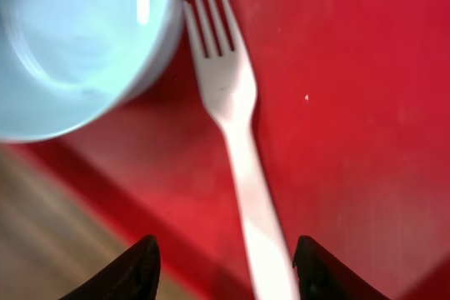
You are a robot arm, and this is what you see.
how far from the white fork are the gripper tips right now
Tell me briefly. Around 7.8 centimetres to the white fork.
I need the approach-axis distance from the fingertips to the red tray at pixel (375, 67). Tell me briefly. About 5.4 centimetres, forward only.
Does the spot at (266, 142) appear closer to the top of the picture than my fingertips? Yes.
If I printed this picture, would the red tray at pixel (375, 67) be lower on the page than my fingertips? No.
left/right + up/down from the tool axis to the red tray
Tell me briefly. Approximately 6.6 centimetres right and 5.4 centimetres up.
